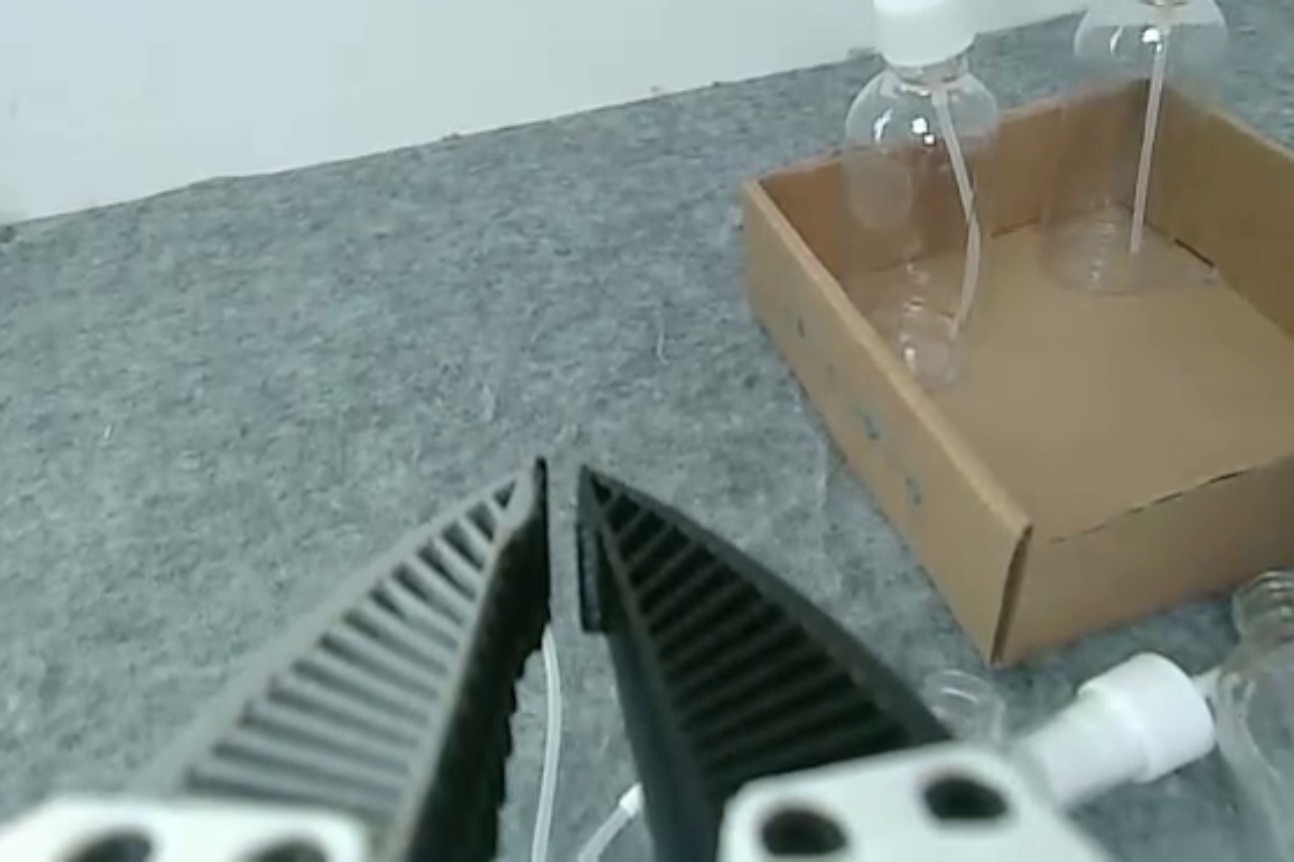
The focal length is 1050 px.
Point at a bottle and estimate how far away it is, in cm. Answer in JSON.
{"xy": [923, 119], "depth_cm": 27.6}
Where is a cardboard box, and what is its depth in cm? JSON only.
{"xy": [1134, 454], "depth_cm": 29.8}
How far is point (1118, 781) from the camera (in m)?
0.221
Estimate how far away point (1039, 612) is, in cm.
23.9
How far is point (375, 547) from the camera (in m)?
0.296
